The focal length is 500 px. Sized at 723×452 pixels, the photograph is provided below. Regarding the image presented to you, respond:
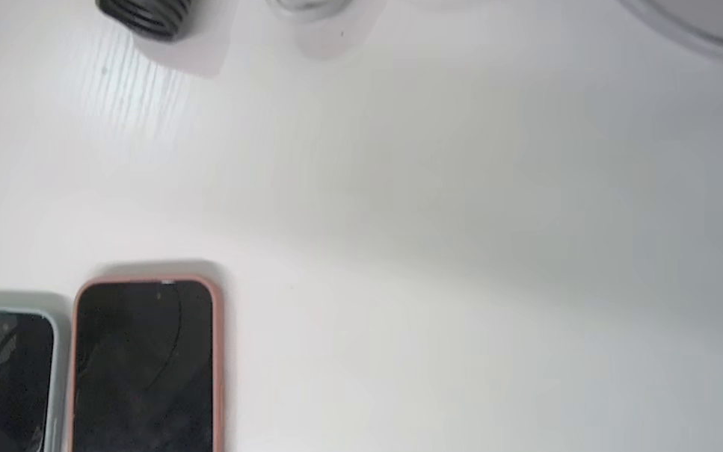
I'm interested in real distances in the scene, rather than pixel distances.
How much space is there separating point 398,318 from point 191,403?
0.340 feet

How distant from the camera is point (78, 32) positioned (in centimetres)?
26.1

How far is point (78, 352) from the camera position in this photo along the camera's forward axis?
0.229m

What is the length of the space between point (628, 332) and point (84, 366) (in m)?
0.254

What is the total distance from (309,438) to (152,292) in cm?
9.9

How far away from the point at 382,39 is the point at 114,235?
168 mm

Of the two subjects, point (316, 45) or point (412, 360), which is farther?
point (316, 45)

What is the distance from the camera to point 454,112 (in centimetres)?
25.8

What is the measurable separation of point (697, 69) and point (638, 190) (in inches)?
2.48

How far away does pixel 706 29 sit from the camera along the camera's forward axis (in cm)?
26.6

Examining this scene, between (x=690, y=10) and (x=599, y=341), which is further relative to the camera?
(x=690, y=10)

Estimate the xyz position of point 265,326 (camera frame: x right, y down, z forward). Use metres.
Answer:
(-0.048, 0.045, 0.241)

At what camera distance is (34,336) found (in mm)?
229

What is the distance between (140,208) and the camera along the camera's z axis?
0.248 m

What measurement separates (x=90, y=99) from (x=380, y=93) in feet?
0.514

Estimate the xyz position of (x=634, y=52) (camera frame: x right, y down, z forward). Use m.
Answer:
(0.129, -0.079, 0.265)

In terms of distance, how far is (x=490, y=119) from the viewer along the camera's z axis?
25.8 cm

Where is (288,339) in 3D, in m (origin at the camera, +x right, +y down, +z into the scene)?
(-0.037, 0.051, 0.240)

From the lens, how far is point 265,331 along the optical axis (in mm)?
240

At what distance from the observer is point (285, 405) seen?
23.6cm
